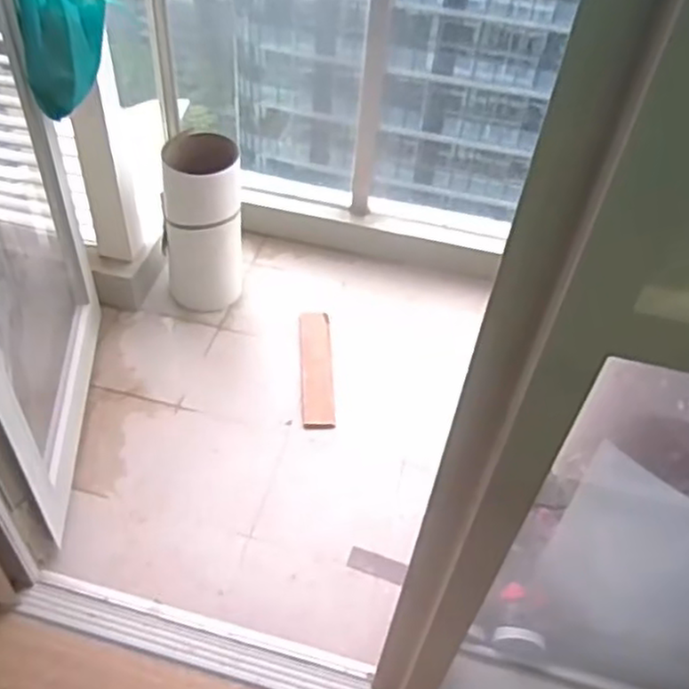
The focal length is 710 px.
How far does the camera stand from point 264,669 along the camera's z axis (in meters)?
1.348

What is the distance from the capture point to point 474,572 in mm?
858

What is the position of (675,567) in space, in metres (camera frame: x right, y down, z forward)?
(0.566, 0.382, 1.245)

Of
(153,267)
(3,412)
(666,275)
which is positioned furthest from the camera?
(153,267)

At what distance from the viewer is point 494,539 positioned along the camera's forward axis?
0.801 meters

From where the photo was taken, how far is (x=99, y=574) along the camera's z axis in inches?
59.12

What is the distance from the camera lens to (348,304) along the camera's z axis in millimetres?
2097

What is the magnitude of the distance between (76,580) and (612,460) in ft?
3.574

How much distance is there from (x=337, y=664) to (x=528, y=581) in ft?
1.331

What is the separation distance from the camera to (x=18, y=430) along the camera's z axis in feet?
4.079

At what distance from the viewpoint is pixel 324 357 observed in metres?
1.934

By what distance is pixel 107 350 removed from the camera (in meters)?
1.900

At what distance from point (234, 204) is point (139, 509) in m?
0.804

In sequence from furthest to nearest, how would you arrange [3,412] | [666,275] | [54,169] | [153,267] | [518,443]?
[153,267] → [54,169] → [3,412] → [518,443] → [666,275]

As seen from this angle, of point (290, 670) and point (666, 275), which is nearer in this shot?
point (666, 275)

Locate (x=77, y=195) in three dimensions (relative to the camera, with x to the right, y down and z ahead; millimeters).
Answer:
(-708, -396, 1838)

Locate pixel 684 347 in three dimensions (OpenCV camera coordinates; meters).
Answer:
(0.256, 0.002, 0.545)

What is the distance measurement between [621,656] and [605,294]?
3.346 ft

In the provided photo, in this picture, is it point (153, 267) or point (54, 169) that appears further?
point (153, 267)

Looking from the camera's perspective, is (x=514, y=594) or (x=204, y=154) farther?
(x=204, y=154)

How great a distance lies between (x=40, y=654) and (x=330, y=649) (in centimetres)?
56.4

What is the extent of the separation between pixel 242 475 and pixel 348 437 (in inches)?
10.84

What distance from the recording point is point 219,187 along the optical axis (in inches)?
71.09
